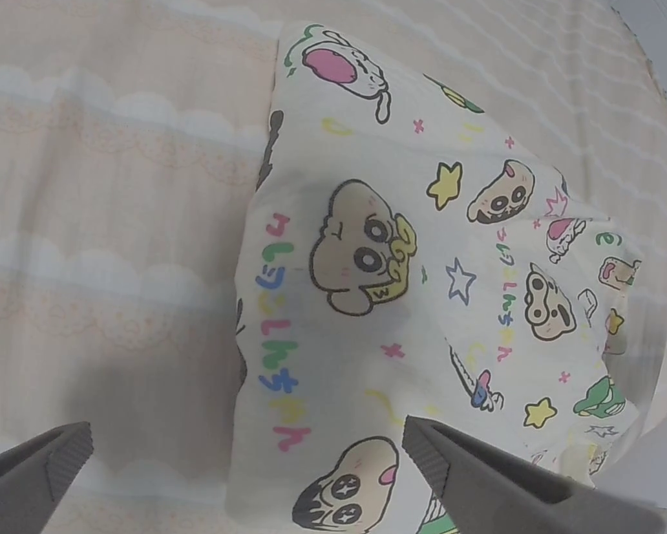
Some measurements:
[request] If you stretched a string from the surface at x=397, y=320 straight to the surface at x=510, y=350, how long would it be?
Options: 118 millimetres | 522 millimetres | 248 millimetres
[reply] 118 millimetres
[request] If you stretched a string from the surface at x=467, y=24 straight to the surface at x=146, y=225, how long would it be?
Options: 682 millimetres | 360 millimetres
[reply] 360 millimetres
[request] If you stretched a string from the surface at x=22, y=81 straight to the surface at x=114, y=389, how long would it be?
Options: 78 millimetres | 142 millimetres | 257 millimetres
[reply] 142 millimetres
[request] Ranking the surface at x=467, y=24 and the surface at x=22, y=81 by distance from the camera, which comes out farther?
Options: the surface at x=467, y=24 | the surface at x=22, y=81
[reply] the surface at x=467, y=24
